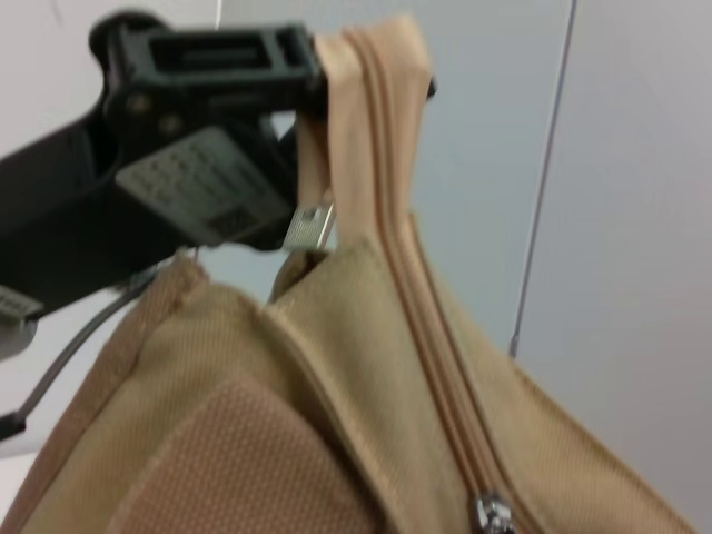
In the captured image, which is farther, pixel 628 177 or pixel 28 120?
pixel 28 120

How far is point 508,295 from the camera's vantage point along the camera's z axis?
20.54 inches

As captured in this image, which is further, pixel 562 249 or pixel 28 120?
pixel 28 120

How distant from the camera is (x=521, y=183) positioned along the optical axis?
1.686 feet

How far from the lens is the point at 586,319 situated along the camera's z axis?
1.591 feet

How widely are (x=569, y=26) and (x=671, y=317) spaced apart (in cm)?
21.8

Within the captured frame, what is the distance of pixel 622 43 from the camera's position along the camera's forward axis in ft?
1.529

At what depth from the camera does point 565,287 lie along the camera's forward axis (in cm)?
49.5

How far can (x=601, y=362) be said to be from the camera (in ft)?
1.570

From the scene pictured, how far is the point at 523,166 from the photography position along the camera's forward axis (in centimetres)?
51.2

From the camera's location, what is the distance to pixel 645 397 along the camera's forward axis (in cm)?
46.0

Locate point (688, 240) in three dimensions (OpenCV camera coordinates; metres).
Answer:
(0.213, -0.018, 0.445)

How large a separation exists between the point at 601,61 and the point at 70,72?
0.471m

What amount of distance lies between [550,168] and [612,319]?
0.389 feet

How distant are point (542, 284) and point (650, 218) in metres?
0.089

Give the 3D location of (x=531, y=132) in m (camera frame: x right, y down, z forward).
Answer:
(0.126, -0.102, 0.508)
